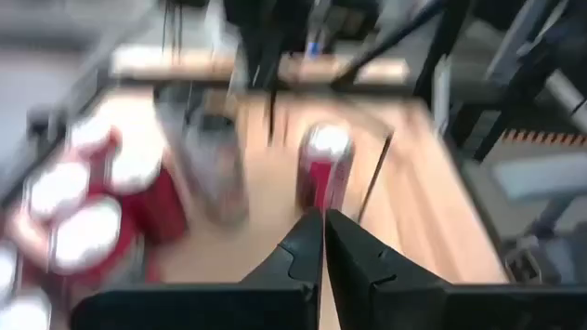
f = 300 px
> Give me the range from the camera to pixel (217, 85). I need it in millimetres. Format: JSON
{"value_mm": 690}
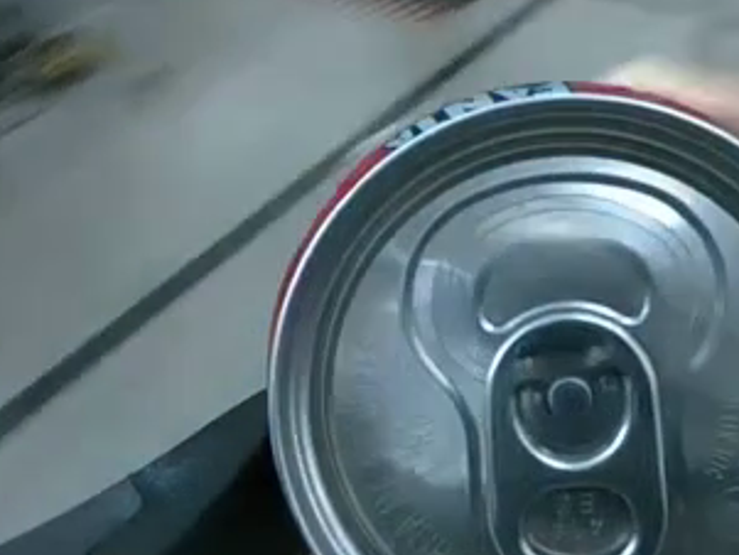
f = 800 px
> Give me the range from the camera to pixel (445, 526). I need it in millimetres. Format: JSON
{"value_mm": 73}
